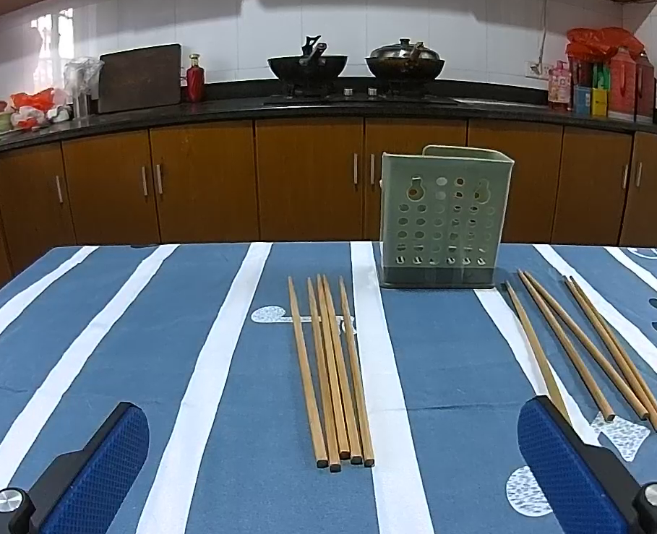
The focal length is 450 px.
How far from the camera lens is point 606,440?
25.3 cm

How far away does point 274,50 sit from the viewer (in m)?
1.90

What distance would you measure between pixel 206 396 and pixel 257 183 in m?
1.33

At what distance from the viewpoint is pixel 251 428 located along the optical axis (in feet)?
0.93

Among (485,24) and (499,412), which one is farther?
(485,24)

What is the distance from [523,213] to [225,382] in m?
1.63

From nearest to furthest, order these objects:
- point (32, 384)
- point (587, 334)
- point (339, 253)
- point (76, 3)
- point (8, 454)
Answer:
point (8, 454) → point (32, 384) → point (587, 334) → point (339, 253) → point (76, 3)

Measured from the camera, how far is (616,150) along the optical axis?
1.58 meters

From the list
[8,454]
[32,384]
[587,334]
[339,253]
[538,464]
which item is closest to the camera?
[538,464]

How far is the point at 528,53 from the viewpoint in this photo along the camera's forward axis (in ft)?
6.38

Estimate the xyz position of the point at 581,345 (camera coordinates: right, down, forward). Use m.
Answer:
(0.236, 0.072, 0.365)

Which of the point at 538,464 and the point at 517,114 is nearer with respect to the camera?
the point at 538,464

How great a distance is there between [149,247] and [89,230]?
3.988ft

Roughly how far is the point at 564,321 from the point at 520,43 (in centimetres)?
207.0

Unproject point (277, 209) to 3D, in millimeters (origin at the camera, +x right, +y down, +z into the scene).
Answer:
(-185, -209, 1618)

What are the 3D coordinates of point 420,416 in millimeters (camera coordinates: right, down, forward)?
(64, 104, 295)

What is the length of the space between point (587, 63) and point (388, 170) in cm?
212.0

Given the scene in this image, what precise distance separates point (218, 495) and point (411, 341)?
0.712 ft

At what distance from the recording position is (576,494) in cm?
7.2

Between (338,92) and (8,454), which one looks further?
(338,92)

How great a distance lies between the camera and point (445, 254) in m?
0.47

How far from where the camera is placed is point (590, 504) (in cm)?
6.6

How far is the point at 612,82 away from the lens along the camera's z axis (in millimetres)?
1703
